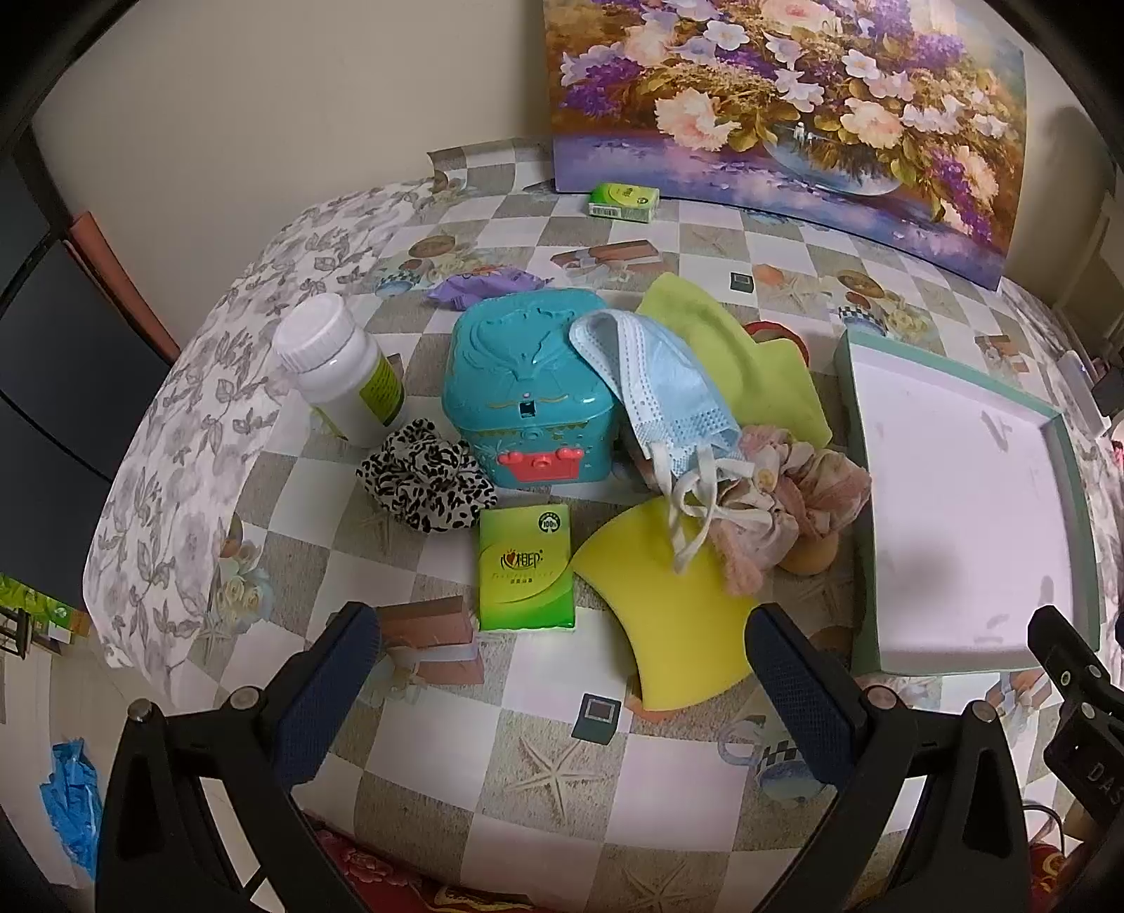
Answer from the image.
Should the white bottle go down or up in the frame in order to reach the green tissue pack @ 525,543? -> down
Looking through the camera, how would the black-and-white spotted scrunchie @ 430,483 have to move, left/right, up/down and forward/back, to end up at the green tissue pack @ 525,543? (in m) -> right: 0.053, down: 0.030, back: 0.015
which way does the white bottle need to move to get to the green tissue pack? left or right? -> right
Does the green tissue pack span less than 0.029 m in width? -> No
